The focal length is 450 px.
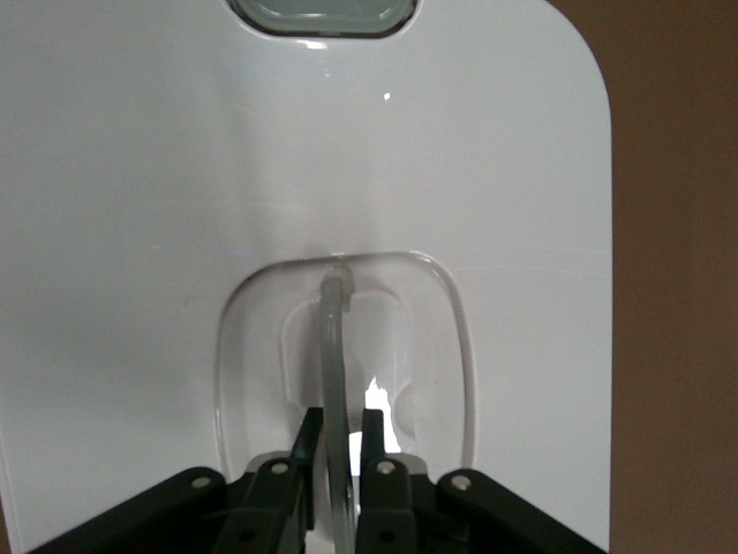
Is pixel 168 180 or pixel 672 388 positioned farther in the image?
pixel 672 388

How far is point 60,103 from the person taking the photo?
0.136 meters

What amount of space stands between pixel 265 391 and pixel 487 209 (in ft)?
0.367

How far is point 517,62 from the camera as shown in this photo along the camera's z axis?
0.166 metres

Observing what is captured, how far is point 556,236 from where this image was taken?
0.597 feet

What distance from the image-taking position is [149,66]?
142 mm

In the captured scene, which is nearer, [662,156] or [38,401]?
[38,401]

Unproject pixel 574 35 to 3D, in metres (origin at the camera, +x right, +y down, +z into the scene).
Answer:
(0.077, -0.095, 0.170)

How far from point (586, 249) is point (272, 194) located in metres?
0.129

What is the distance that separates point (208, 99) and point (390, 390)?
127 millimetres

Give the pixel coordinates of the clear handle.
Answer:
[333, 381]

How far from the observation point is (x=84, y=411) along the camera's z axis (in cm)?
16.0

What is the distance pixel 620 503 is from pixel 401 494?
1.323 ft

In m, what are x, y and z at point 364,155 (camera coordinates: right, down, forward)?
(-0.003, -0.047, 0.165)

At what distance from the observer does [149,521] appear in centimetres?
9.6

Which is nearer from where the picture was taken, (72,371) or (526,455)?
(72,371)

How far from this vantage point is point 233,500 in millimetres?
112

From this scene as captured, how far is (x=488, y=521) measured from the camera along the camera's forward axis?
97mm
